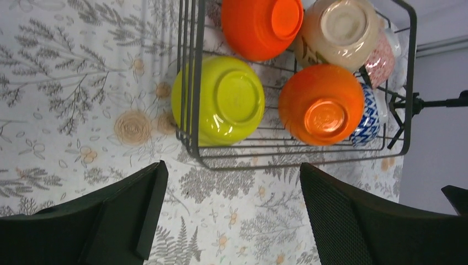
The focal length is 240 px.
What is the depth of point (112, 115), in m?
0.251
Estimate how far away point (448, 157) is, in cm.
64.2
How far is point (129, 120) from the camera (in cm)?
26.1
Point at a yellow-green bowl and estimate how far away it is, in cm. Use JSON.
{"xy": [231, 88], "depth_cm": 24.8}
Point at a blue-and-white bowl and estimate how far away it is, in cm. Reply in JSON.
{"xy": [366, 132], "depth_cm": 35.7}
